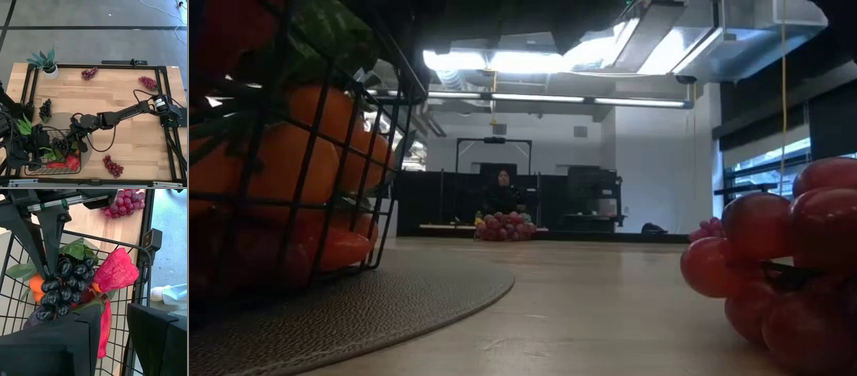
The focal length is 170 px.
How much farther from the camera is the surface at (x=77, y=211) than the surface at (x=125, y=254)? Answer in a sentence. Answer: The difference in camera distance, the surface at (x=77, y=211) minus the surface at (x=125, y=254), is 6.2 inches.
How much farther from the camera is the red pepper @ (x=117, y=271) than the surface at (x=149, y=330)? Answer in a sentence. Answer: The difference in camera distance, the red pepper @ (x=117, y=271) minus the surface at (x=149, y=330), is 7.5 inches.
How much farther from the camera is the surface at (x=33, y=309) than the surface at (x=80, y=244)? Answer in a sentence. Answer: The difference in camera distance, the surface at (x=33, y=309) minus the surface at (x=80, y=244), is 4.1 inches.
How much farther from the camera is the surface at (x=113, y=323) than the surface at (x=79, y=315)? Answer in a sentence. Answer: The difference in camera distance, the surface at (x=113, y=323) minus the surface at (x=79, y=315), is 12.0 inches.
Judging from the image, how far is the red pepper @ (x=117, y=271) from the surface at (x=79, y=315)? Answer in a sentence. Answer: The red pepper @ (x=117, y=271) and the surface at (x=79, y=315) are 7.8 inches apart.
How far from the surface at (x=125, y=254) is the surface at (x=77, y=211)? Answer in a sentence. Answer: A straight line from the surface at (x=77, y=211) to the surface at (x=125, y=254) would be 8.9 inches long.
